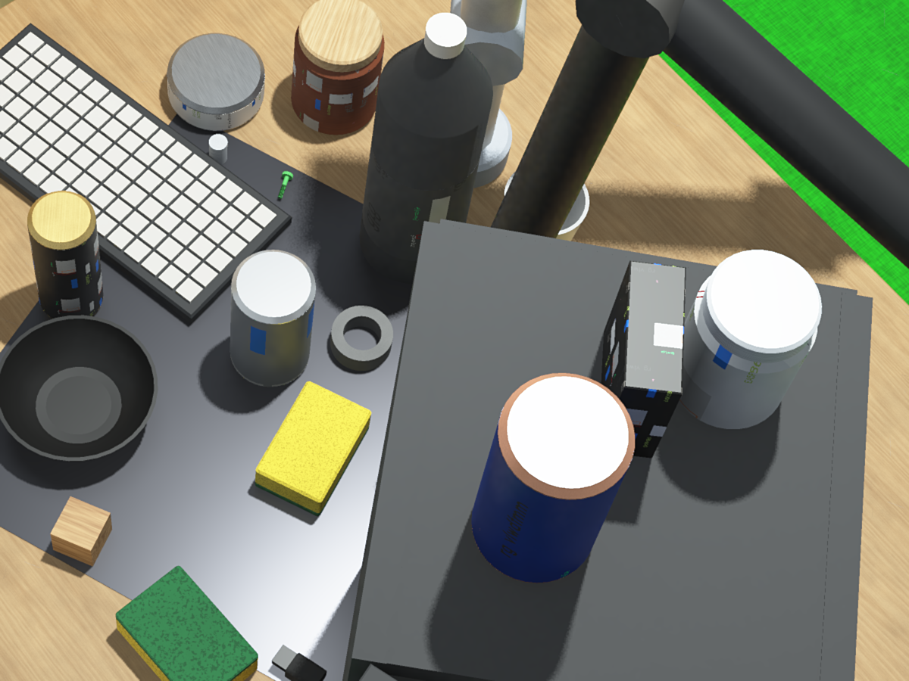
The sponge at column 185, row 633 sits 1.59 metres from the camera.
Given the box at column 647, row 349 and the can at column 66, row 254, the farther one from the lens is the can.
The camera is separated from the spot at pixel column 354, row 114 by 1.82 metres.
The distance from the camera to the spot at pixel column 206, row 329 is 1.75 metres.
